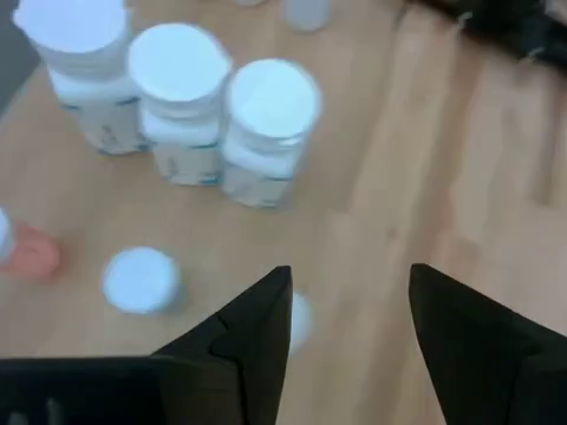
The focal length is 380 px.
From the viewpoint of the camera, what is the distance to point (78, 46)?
0.16 metres

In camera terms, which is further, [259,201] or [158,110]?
[259,201]

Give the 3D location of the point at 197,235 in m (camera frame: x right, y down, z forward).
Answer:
(-0.049, 0.013, 0.226)

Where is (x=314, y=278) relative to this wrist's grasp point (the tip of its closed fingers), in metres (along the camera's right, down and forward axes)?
(0.012, 0.045, 0.271)

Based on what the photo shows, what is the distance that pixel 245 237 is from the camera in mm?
229

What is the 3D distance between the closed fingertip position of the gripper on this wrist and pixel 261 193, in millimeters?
109

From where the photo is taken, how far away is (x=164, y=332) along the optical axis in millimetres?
208

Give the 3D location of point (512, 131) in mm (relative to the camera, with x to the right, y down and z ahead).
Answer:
(294, -104, 468)

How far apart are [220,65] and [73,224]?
0.12 m

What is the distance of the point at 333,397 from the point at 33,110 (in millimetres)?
321

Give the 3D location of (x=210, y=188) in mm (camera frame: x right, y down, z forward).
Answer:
(-43, -15, 236)

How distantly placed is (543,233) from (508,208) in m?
0.05

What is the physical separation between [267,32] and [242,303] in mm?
244

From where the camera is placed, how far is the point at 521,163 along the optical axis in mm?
455

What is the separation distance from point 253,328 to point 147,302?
0.10 meters

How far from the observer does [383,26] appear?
1.598ft

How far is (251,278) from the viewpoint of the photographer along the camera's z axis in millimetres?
223

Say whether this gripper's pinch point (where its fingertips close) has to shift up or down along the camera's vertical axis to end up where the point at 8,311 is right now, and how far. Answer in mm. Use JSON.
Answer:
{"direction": "down", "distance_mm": 29}

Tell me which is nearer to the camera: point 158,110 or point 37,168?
point 158,110

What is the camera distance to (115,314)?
20.8 cm

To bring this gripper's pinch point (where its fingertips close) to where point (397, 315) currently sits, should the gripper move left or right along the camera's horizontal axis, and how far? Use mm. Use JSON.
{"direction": "right", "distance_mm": 96}

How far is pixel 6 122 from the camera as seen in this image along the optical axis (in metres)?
0.23

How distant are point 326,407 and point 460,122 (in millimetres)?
362

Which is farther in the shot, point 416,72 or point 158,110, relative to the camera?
point 416,72

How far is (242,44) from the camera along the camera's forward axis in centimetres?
26.9

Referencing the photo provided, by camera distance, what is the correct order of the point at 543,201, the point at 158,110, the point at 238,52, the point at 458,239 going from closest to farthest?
the point at 158,110 → the point at 238,52 → the point at 458,239 → the point at 543,201

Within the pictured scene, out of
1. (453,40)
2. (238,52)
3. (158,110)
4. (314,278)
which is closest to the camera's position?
(158,110)
